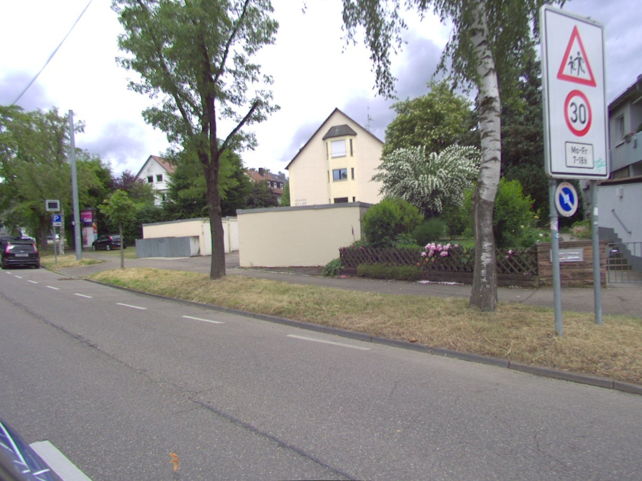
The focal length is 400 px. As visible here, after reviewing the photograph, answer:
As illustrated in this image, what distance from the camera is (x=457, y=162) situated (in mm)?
16385

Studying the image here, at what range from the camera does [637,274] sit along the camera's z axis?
9869mm

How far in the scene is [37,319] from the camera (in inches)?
323

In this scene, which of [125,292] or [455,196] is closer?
[125,292]

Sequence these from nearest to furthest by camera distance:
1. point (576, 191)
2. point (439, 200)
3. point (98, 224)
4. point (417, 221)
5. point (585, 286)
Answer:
1. point (576, 191)
2. point (585, 286)
3. point (417, 221)
4. point (439, 200)
5. point (98, 224)

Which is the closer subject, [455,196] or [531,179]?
[455,196]

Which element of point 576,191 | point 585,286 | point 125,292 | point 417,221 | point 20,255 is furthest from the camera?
point 20,255

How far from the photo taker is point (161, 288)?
11.9m

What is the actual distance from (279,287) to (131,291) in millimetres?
5603

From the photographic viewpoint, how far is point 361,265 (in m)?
12.5

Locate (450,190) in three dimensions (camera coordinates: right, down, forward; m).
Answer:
(5.39, -2.03, 16.65)

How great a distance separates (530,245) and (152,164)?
56886 mm

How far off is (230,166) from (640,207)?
38.6 feet

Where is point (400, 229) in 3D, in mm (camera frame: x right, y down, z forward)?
(2979, -401, 14997)

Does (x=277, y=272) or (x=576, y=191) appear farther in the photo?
(x=277, y=272)

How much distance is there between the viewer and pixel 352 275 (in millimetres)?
12721

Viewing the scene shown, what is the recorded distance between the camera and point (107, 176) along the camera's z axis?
4528 centimetres

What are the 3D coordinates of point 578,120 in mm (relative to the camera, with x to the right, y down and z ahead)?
(3175, -1444, 4887)

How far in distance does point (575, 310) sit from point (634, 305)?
5.03 feet

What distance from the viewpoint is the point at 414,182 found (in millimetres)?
16185

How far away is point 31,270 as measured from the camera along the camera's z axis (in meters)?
23.5

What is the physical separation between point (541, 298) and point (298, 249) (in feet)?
33.0

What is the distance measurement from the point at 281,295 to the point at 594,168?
20.6 ft
